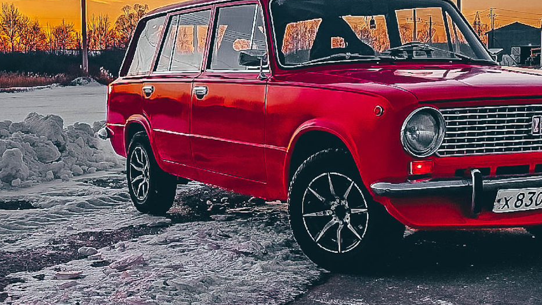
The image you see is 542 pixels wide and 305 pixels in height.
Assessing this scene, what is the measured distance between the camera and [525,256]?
549cm

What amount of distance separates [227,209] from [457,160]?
9.47ft

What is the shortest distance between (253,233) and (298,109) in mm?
1359

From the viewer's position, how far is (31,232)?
255 inches

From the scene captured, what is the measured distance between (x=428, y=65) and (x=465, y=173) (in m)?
1.34

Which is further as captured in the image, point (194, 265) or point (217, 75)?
point (217, 75)

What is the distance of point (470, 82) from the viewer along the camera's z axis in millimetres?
4921

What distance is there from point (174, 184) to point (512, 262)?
300 centimetres

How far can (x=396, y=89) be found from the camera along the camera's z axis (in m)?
4.62

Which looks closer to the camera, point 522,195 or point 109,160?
point 522,195

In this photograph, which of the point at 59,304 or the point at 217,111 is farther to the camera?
the point at 217,111

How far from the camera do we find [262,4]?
5.89 meters

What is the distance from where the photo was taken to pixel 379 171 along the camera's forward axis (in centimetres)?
467

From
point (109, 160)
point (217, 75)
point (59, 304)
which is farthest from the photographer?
point (109, 160)

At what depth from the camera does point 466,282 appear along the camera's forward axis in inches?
192

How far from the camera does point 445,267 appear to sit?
5207 mm

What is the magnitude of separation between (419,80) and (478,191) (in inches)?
29.7

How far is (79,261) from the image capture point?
547 centimetres

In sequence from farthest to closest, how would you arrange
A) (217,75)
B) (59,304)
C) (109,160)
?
(109,160), (217,75), (59,304)

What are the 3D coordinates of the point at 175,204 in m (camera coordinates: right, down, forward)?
(-0.91, 0.49, 7.55)

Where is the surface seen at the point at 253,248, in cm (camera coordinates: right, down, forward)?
(-13, 67, 566)

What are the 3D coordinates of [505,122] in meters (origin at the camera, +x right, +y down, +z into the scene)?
(1.38, -0.18, 4.84)

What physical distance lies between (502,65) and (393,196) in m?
2.41
